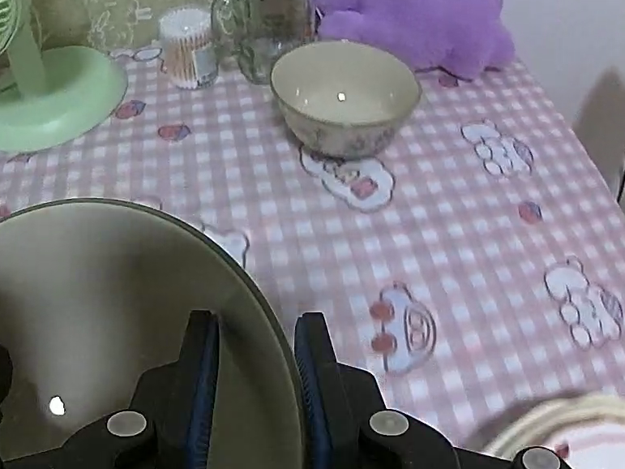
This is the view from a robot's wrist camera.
If the camera pans steadily, which direction, right or left, keeps the purple plush in view the longest?
right
Where would the cotton swab tub located at (x=186, y=48) land, bottom or top, once the image is given a quarter-turn counterclockwise?
bottom
